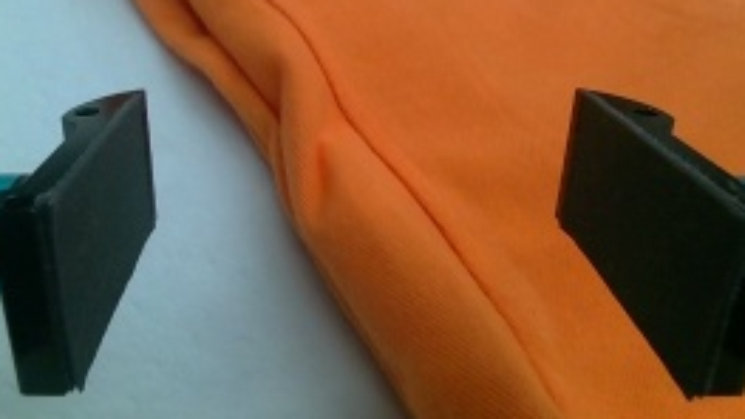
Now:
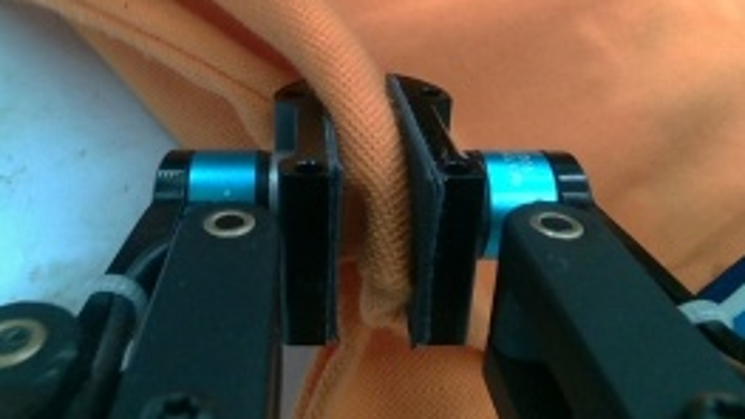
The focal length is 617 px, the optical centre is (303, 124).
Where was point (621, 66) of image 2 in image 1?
out of view
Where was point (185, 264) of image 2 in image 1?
on the gripper
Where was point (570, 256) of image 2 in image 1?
on the gripper
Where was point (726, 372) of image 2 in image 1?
on the gripper
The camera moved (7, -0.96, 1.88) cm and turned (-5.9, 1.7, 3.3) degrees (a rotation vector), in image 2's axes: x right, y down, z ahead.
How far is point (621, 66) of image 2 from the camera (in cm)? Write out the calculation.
Match in image 1: out of view, so can't triangulate
Depth ~ 19.7 cm
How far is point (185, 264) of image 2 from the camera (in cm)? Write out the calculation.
Match in image 1: it moves with the camera, so can't triangulate
Depth ~ 6.5 cm
